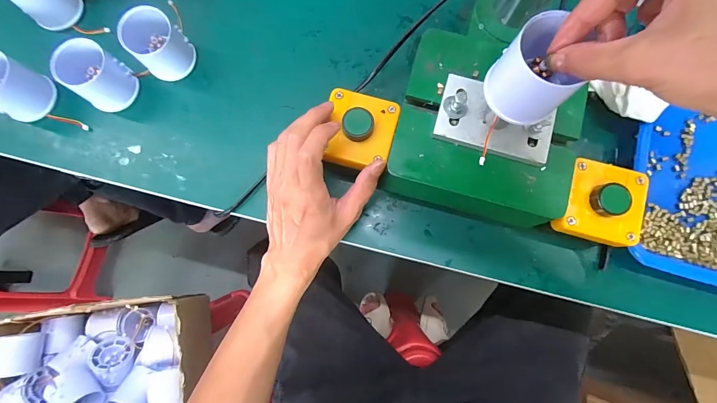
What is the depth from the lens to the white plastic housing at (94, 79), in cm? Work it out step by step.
Edge pixels: (55, 48), (134, 101)
Physical span parallel to the image plane: about 9.5 cm
Apparent span = sqrt((134 - 55)^2 + (101 - 48)^2) = 95 px
Focal length: about 340 px
Depth = focal length * physical span / apparent span = 340 * 9.5 / 95 = 34.0 cm
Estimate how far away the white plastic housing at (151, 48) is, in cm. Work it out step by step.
Edge pixels: (126, 11), (191, 72)
Physical span parallel to the image plane: about 9.3 cm
Apparent span = sqrt((191 - 126)^2 + (72 - 11)^2) = 89 px
Depth = focal length * physical span / apparent span = 340 * 9.3 / 89 = 35.5 cm
